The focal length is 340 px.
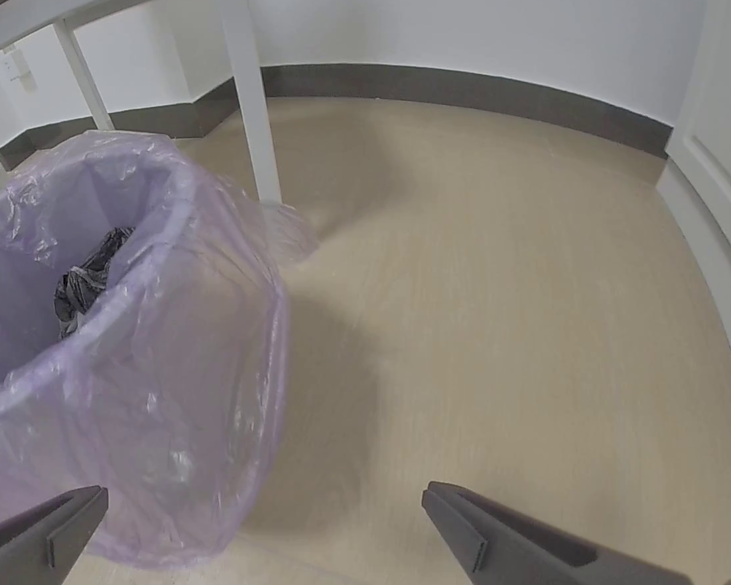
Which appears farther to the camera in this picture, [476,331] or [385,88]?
[385,88]

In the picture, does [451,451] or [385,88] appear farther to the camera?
[385,88]

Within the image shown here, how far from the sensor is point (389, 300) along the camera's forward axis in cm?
42.7

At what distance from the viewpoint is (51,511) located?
0.046m

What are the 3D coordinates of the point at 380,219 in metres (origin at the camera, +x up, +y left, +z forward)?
(0.110, -0.024, 0.531)

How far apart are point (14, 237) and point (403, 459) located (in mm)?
380

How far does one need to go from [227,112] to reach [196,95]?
0.136 m

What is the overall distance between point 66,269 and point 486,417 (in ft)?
1.339

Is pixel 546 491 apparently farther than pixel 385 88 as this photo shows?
No

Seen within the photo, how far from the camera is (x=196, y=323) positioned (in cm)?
12.5

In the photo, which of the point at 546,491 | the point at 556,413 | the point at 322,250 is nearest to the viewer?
the point at 546,491

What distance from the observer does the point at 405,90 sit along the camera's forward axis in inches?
34.39

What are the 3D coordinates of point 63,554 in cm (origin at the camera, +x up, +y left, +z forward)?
(-6.0, 6.3, 4.3)

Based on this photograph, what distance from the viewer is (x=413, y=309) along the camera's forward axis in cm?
41.9

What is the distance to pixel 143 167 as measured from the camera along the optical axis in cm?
18.4

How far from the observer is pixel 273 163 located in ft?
1.186

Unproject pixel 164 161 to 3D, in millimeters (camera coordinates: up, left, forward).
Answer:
(81, 113, 173)

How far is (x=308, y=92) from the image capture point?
90.6 centimetres

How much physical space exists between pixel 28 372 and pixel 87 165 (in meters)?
0.183

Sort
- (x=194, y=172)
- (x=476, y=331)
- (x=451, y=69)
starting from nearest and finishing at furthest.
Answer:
(x=194, y=172) < (x=476, y=331) < (x=451, y=69)

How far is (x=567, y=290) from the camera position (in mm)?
459

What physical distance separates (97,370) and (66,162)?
0.659ft

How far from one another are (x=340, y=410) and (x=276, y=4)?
3.193ft
